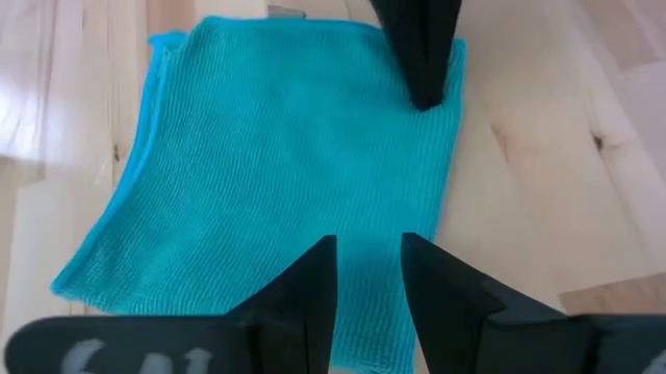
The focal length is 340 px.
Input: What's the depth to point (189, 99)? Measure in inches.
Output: approximately 6.6 inches
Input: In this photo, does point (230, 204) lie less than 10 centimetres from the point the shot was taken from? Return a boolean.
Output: false
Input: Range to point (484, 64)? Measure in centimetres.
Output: approximately 14.8 centimetres
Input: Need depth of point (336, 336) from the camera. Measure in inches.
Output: approximately 5.0 inches
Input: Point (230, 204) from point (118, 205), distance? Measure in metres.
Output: approximately 0.055 metres
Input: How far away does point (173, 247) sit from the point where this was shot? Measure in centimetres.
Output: approximately 15.0 centimetres
